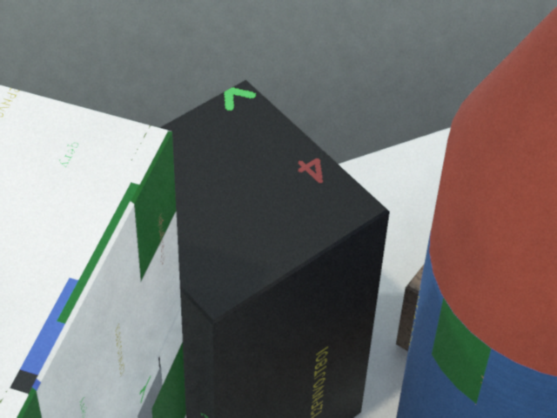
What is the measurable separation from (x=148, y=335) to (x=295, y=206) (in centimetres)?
7.6

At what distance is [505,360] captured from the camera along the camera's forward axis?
0.33 metres

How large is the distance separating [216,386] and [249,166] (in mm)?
67

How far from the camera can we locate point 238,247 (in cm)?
39.2

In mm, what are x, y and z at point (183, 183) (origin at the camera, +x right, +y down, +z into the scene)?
(-29, -8, 407)

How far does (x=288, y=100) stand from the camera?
1.02 m

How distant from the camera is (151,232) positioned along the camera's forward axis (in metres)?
0.32

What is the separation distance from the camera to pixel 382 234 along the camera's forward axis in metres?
0.41

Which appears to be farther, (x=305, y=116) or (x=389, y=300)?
(x=305, y=116)

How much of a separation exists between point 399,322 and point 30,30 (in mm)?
428

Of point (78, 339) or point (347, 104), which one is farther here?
point (347, 104)

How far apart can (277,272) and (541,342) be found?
0.303 ft

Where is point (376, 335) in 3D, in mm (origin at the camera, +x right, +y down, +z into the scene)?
(37, 48, 515)

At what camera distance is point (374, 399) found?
1.631ft

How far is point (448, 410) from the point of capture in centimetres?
36.6

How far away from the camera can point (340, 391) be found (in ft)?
1.53
